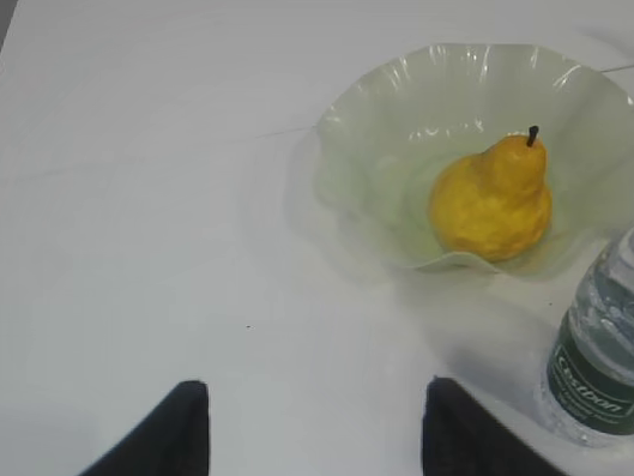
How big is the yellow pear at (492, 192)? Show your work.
Actual span ≈ 6.6 cm
Edges: (474, 154), (521, 250)
Span in pixels = √((521 - 474)² + (250 - 154)²) = 107 px
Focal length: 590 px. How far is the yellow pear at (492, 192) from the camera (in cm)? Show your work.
Depth = focal length × actual span / span in pixels = 590 × 6.6 / 107 = 36.4 cm
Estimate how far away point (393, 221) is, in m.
0.428
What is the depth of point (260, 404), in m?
0.356
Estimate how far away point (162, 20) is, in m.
0.639
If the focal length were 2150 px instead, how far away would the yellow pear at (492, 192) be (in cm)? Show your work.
Depth = focal length × actual span / span in pixels = 2150 × 6.6 / 107 = 132.6 cm
